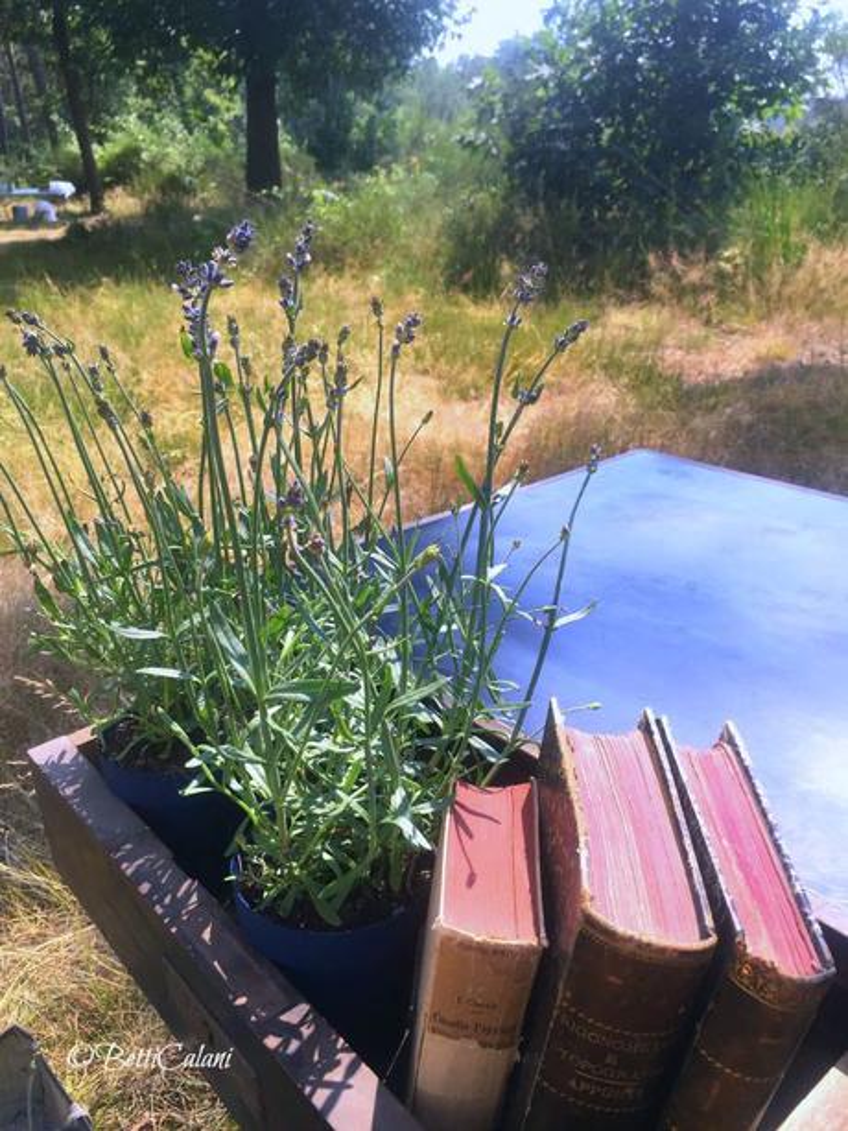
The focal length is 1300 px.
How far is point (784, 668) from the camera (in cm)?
93.6
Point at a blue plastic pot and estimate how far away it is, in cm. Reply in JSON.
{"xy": [345, 971], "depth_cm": 68.2}
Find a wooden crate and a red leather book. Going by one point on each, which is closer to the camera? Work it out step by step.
Wooden crate: pixel (203, 964), depth: about 68.3 cm
Red leather book: pixel (612, 936), depth: about 56.7 cm
Comparison: 56.7 < 68.3
Closer: red leather book
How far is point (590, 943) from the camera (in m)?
0.57
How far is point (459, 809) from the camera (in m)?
0.68
